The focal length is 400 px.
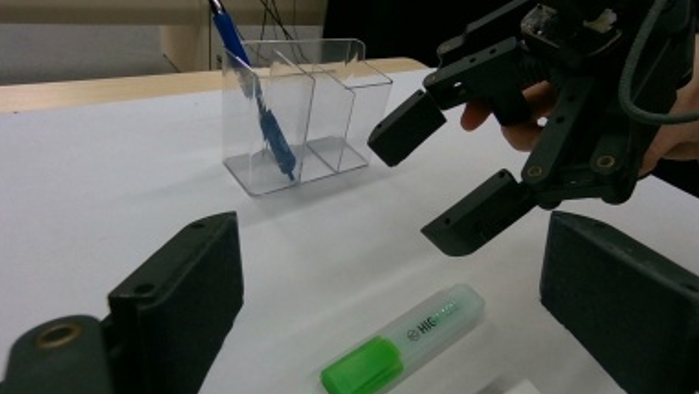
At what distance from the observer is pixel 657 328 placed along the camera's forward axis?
0.066 meters

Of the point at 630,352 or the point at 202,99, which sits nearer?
the point at 630,352

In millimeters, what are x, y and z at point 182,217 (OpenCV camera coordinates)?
(-120, 15, 289)

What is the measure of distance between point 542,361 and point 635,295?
210 millimetres

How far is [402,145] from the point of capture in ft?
0.720

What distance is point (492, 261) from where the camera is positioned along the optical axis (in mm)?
315

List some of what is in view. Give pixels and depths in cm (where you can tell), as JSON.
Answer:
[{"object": "blue pen", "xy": [254, 90], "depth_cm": 27.4}, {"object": "clear plastic two-cell holder", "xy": [309, 114]}]

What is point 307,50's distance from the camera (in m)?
0.331

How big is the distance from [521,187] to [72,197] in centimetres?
29.4

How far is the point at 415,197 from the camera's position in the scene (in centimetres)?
36.5

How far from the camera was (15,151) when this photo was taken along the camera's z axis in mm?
311

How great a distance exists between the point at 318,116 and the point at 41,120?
9.61 inches

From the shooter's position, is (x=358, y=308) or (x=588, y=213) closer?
(x=358, y=308)

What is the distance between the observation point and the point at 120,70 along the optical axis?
76.44 inches

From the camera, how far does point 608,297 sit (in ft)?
0.248

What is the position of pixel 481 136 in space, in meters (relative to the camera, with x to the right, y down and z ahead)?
(0.165, -0.075, 0.492)

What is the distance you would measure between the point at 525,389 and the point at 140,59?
92.26 inches

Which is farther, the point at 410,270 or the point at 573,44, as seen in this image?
the point at 410,270
